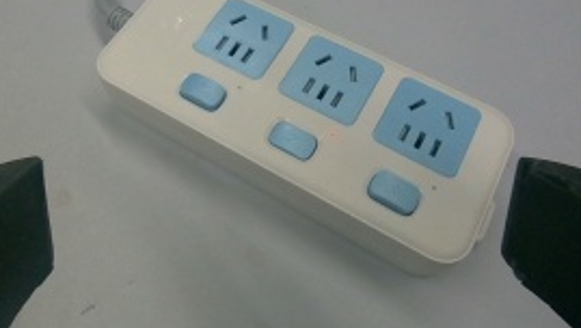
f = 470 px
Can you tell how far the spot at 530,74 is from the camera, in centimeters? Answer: 23.9 centimeters, roughly.
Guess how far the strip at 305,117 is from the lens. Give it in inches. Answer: The depth is 7.4 inches.
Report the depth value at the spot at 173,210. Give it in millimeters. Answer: The spot at 173,210 sits about 197 millimeters away.
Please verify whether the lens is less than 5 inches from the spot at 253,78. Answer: nope
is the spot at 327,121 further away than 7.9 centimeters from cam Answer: yep
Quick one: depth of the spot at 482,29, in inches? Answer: About 9.8 inches from the camera.
